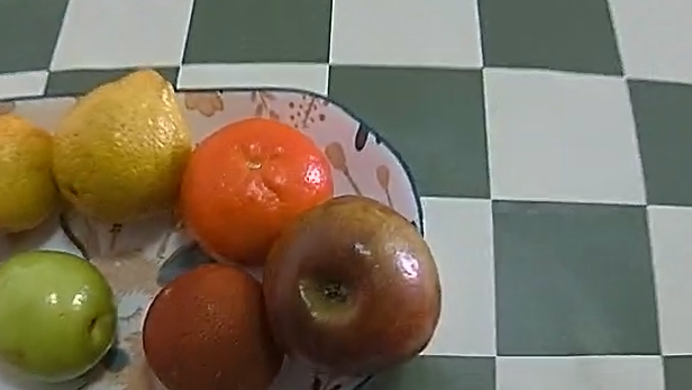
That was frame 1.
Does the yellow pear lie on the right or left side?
left
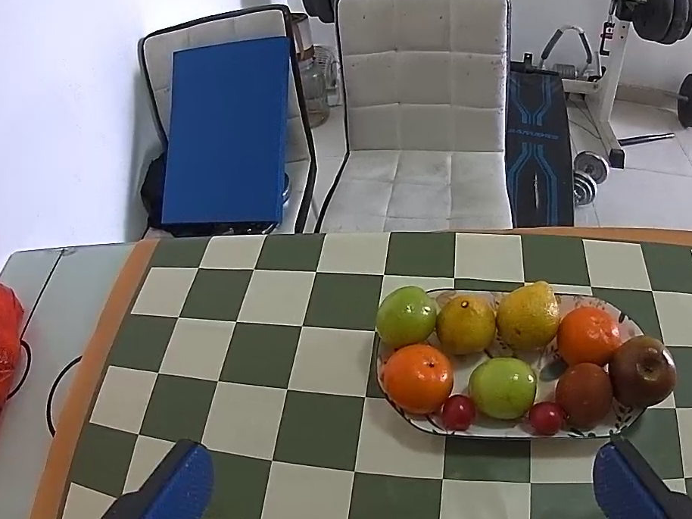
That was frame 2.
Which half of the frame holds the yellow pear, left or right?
right
